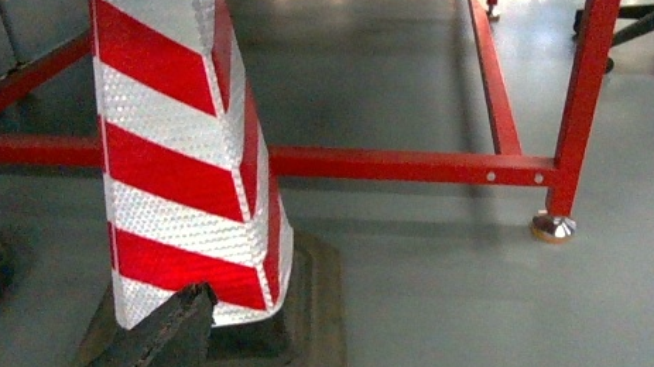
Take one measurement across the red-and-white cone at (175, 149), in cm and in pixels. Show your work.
Actual size ≈ 19.4 cm
Edges: (104, 156), (263, 142)
Apparent size = √((263 − 104)² + (156 − 142)²) = 160 px
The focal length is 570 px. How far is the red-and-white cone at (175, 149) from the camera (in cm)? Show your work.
Distance from the camera = focal length × actual size / apparent size = 570 × 19.4 / 160 = 69.1 cm
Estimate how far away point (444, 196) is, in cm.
115.6
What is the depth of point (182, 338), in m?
0.089
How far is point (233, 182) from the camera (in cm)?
64.2
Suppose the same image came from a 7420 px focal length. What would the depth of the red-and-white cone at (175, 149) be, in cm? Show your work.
Distance from the camera = focal length × actual size / apparent size = 7420 × 19.4 / 160 = 899.7 cm
